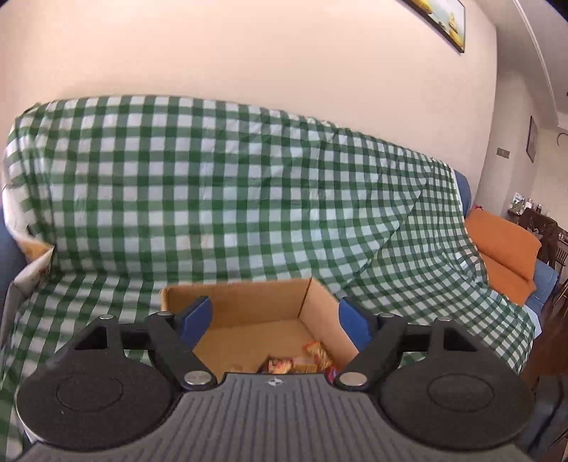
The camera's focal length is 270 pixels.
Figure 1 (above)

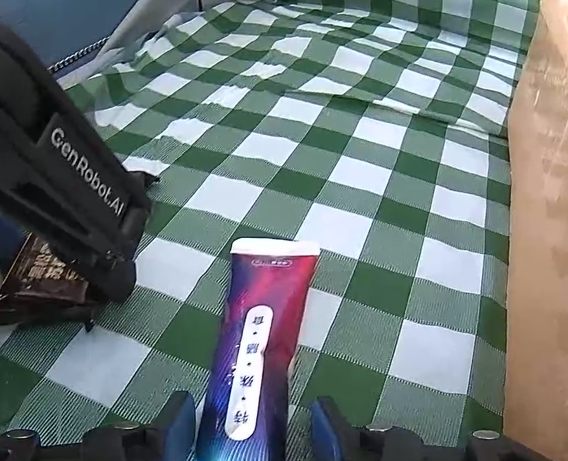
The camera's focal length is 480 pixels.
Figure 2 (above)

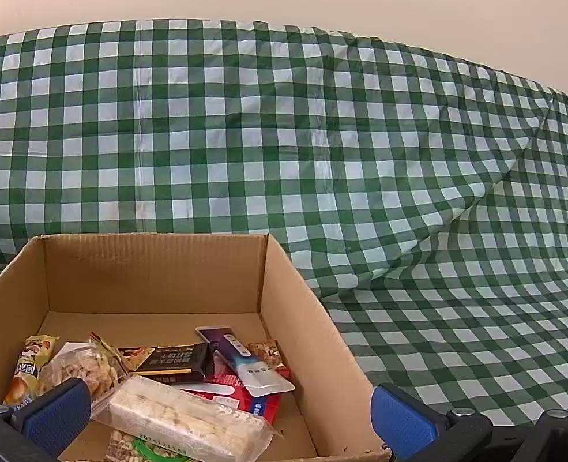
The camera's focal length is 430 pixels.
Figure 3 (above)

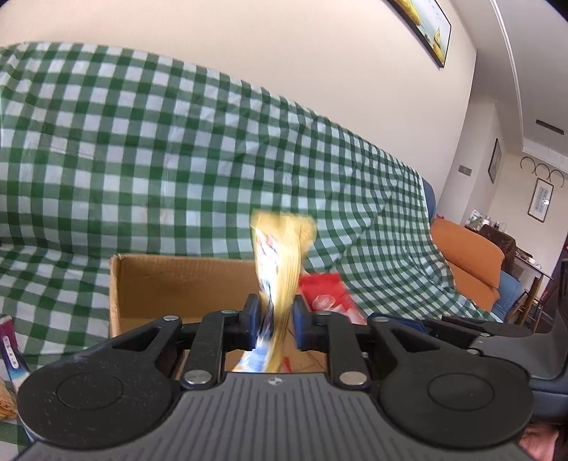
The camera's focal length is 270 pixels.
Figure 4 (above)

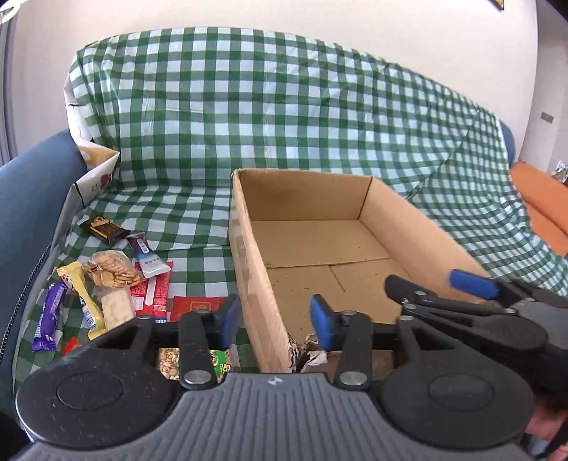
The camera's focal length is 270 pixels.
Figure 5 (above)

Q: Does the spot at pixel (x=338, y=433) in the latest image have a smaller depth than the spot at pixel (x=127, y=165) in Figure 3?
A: Yep.
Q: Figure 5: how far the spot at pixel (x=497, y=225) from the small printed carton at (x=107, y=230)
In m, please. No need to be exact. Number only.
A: 1.18
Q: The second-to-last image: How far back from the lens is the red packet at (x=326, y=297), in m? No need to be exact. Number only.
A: 0.20
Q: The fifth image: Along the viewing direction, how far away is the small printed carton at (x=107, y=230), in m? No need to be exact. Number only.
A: 0.42
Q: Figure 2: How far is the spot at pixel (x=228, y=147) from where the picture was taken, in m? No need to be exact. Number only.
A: 0.31
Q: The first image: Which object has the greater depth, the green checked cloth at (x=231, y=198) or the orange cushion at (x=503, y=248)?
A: orange cushion
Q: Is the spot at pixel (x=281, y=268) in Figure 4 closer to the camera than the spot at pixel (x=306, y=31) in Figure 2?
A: Yep.
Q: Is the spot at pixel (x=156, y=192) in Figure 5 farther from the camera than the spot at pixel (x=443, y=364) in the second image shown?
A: Yep.
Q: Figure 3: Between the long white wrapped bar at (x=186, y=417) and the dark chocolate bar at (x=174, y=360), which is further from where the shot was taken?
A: dark chocolate bar
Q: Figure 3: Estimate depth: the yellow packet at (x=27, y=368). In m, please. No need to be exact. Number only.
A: 0.32
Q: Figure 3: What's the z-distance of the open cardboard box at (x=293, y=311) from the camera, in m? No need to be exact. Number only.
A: 0.40
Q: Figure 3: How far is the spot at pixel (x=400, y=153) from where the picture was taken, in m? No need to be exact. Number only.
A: 0.79
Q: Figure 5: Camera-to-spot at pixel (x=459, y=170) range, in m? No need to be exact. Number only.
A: 0.83
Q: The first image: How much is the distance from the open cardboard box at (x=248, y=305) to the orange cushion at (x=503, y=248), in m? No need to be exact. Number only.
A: 1.22
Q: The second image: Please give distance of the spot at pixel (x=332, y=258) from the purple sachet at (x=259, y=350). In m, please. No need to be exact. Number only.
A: 0.09
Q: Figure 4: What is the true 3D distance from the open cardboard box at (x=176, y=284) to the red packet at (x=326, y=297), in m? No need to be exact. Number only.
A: 0.22
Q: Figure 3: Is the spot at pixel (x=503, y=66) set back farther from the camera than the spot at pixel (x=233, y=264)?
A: Yep.
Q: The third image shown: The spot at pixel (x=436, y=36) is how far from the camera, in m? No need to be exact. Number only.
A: 0.93
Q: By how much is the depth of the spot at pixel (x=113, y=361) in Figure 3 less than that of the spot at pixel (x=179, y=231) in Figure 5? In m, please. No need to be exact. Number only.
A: 0.16
